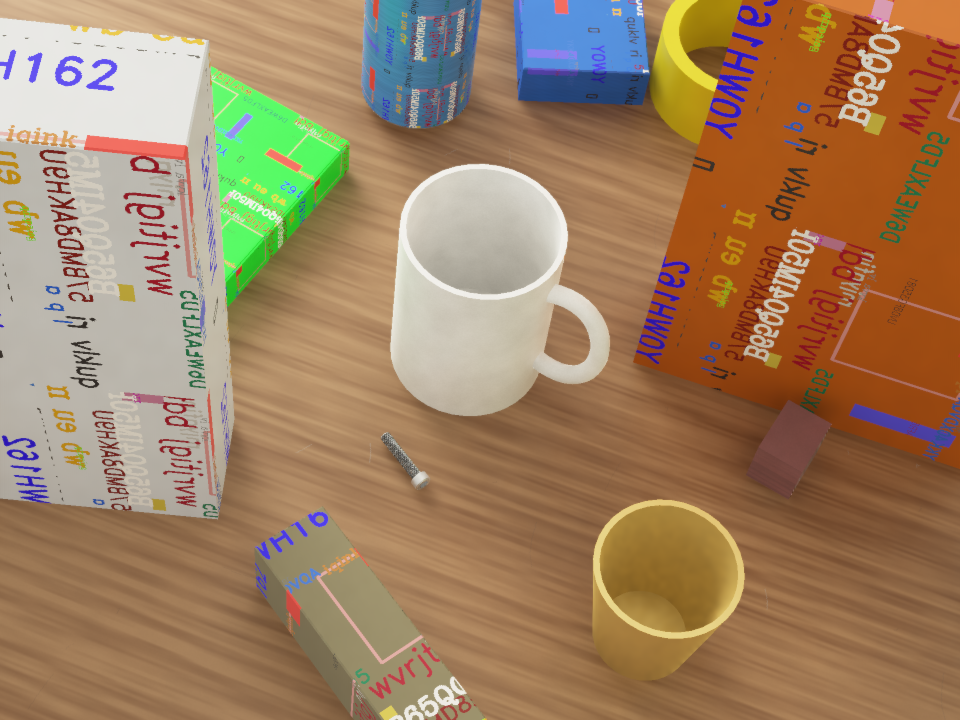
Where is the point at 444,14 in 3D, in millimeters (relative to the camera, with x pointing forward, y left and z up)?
(941, 19, 189)

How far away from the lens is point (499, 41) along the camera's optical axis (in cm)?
106.8

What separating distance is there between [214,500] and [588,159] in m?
0.320

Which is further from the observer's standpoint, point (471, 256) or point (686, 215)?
point (471, 256)

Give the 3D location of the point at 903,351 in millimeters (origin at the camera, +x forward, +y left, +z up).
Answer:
(864, -213, 4)

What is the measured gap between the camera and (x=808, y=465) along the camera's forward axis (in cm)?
91.6

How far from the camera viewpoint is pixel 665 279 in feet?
2.885

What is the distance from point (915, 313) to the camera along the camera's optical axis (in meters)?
0.837

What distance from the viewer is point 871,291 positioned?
835 mm

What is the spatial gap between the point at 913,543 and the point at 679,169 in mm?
266

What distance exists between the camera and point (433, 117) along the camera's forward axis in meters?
1.013

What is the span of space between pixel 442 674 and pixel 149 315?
0.217 m

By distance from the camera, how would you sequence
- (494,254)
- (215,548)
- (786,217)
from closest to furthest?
(786,217) < (215,548) < (494,254)

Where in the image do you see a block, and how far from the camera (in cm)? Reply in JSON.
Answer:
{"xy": [788, 449], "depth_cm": 89.3}

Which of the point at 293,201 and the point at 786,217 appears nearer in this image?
the point at 786,217

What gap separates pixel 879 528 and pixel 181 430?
0.370 m

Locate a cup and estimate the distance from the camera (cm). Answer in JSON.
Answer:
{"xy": [661, 586], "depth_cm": 86.5}

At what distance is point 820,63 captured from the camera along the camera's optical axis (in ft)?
2.382

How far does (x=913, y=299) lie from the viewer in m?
0.829
